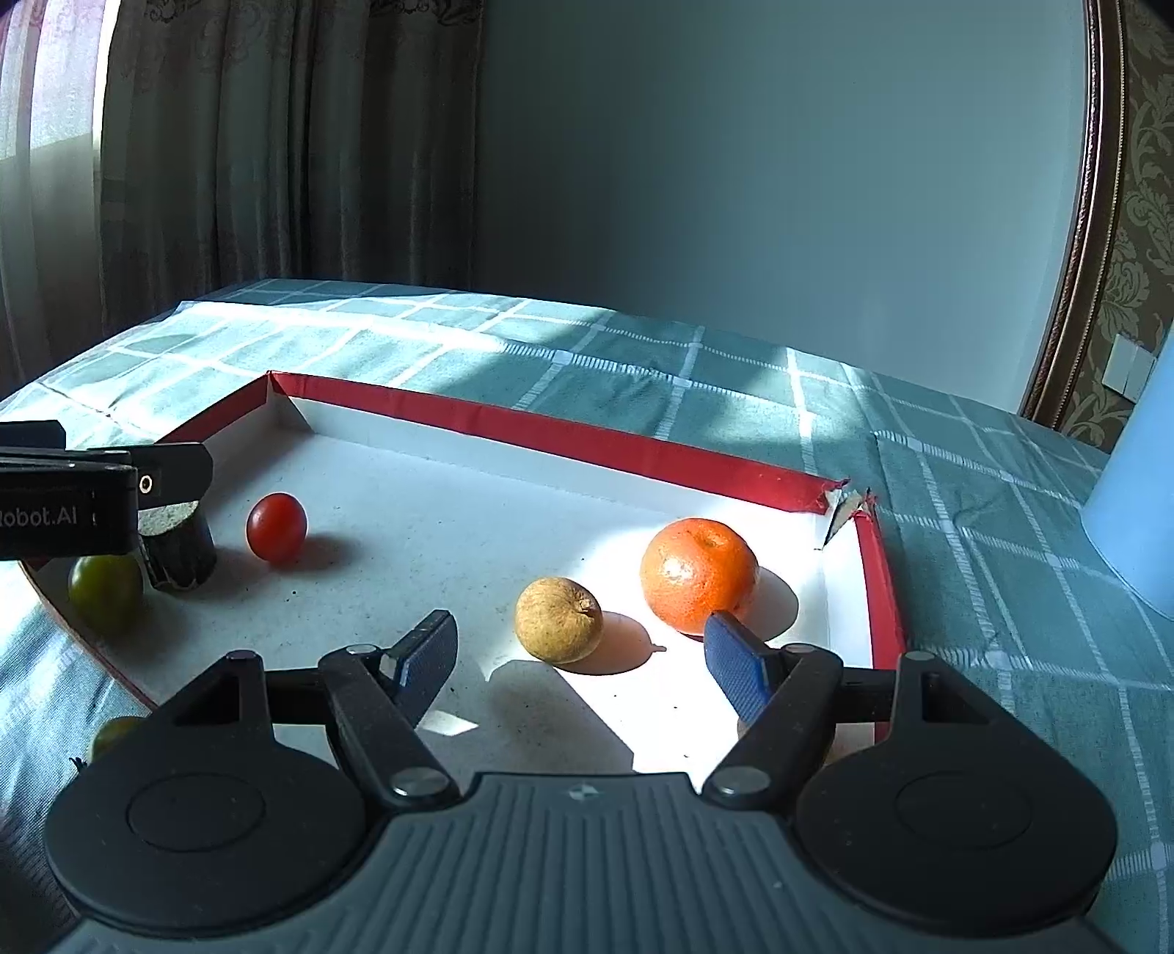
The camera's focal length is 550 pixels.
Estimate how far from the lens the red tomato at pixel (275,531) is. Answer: 19cm from the camera.
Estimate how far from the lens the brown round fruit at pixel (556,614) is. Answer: 17cm from the camera.
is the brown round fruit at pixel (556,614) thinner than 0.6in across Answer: No
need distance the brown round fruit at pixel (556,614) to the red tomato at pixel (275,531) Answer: About 12cm, straight-line.
